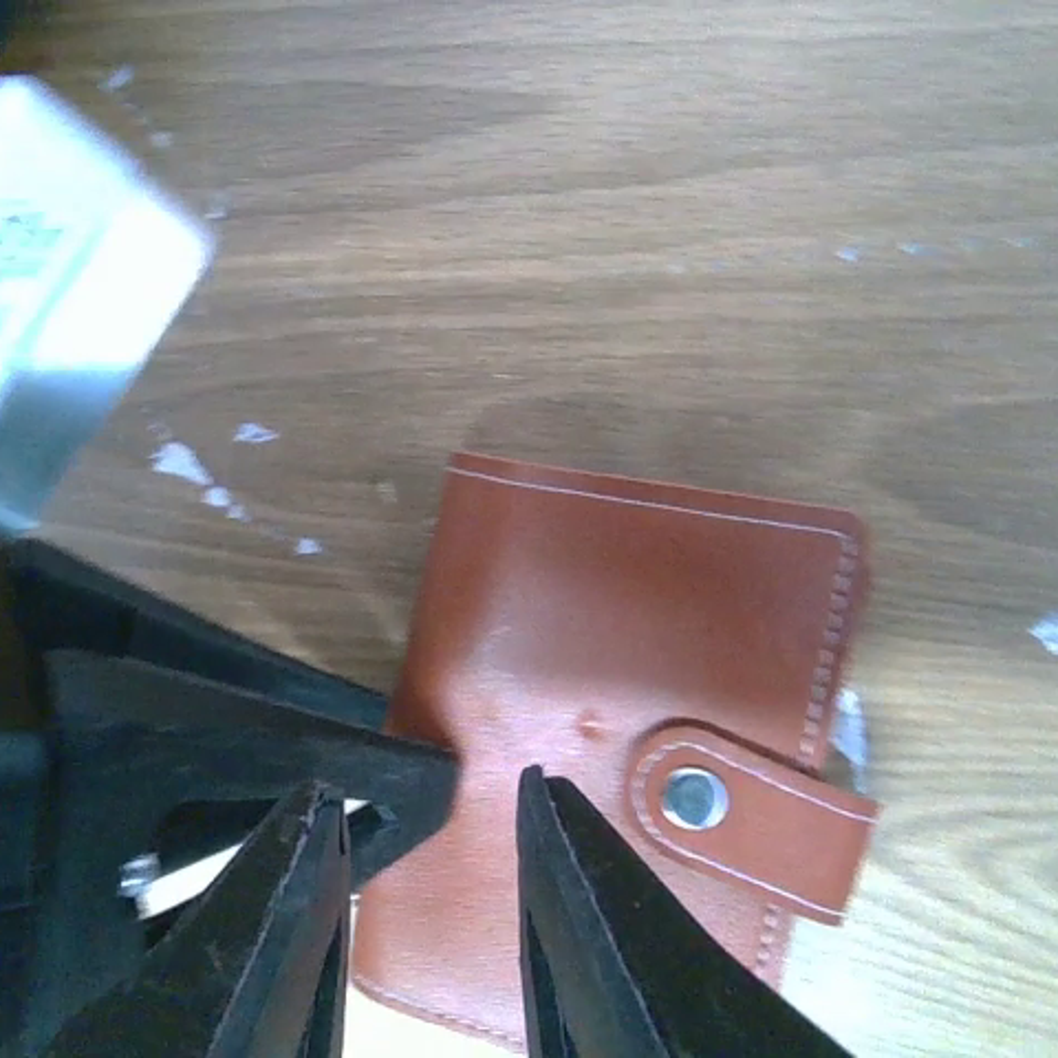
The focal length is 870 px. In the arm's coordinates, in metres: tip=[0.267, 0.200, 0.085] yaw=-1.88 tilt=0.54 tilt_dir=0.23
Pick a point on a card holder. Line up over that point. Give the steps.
Card holder: pixel (624, 633)
Spot straight below the gripper: (531, 715)
Error right in the picture ~ 0.017 m
Error up in the picture ~ 0.016 m
Picture right, in the arm's axes = (cos(yaw), sin(yaw)) = (cos(-1.88), sin(-1.88)) = (-0.304, -0.953)
Picture up, in the arm's axes = (-sin(yaw), cos(yaw)) = (0.953, -0.304)
Move = error right * picture right + error up * picture up = 0.017 * (-0.304, -0.953) + 0.016 * (0.953, -0.304) = (0.010, -0.021) m
Target = tip + move = (0.267, 0.200) + (0.010, -0.021) = (0.277, 0.179) m
Length of the move = sqrt(0.010**2 + (-0.021)**2) = 0.023 m
Lined up already (within 0.02 m)? 0.023 >= 0.02, so no
